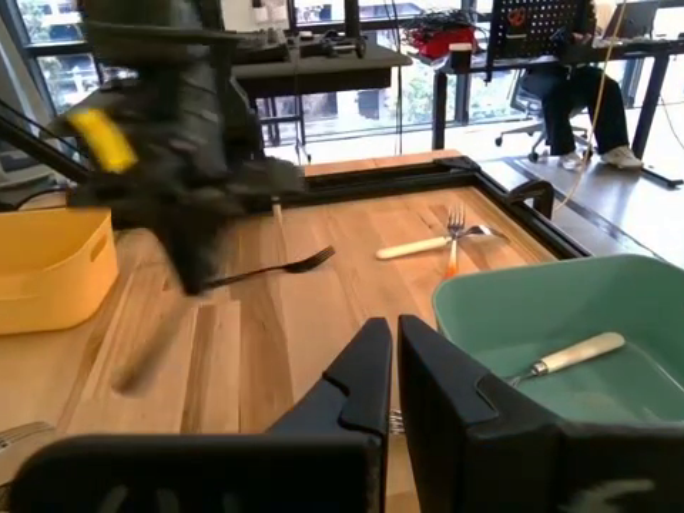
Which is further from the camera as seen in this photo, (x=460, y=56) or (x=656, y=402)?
(x=460, y=56)

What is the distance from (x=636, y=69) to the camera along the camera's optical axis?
3.15m

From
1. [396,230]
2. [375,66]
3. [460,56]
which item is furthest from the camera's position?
[460,56]

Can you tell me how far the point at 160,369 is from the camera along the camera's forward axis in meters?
0.41

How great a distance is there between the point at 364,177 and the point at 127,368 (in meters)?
0.47

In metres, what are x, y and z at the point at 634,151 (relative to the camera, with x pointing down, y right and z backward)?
(-0.719, 2.008, -3.127)

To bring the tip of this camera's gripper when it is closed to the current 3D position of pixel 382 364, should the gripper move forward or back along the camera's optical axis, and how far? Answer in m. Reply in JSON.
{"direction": "back", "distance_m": 0.031}

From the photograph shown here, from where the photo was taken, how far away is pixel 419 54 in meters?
2.52

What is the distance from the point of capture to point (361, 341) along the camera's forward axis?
8.9 centimetres

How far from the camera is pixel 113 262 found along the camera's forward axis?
532 mm

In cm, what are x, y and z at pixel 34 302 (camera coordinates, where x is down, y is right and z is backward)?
(4.4, -29.2, -44.0)

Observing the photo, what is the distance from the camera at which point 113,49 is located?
0.863ft

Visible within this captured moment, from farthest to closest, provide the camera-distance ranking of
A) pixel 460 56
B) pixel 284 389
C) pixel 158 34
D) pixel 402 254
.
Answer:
pixel 460 56 > pixel 402 254 > pixel 284 389 > pixel 158 34

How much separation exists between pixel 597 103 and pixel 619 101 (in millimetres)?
164

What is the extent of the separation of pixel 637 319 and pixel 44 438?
488mm

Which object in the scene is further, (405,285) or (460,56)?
(460,56)

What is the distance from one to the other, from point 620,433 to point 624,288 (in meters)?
0.42

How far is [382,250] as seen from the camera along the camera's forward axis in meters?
0.56

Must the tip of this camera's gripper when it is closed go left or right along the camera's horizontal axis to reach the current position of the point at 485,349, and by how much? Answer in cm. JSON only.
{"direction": "right", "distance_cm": 11.1}

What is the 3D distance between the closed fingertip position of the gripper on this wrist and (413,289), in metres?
0.39

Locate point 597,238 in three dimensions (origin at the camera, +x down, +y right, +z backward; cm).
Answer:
(-9.1, 130.4, -233.2)

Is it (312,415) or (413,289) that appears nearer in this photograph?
(312,415)

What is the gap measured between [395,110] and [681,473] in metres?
3.56

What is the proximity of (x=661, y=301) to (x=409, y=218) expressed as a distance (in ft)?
1.09

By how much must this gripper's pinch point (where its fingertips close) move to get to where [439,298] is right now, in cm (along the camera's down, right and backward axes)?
(1.3, 6.3, -24.3)

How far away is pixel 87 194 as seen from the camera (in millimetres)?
346

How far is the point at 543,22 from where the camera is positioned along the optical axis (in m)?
2.16
